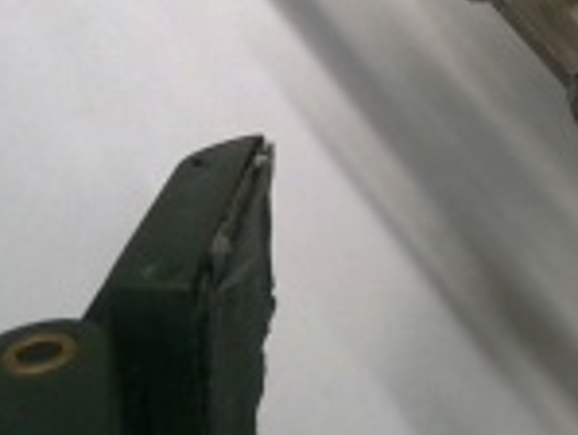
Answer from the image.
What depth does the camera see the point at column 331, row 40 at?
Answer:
16cm
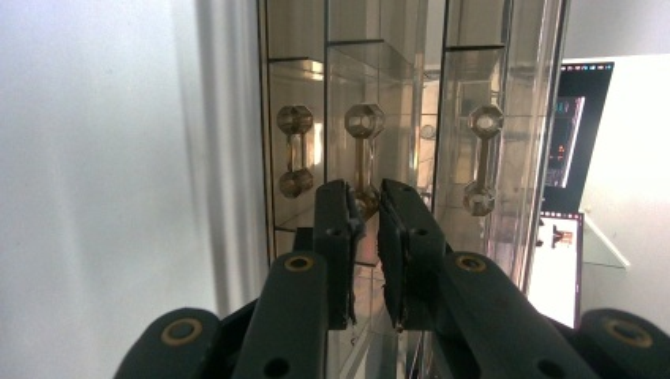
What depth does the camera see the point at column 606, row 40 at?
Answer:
145cm
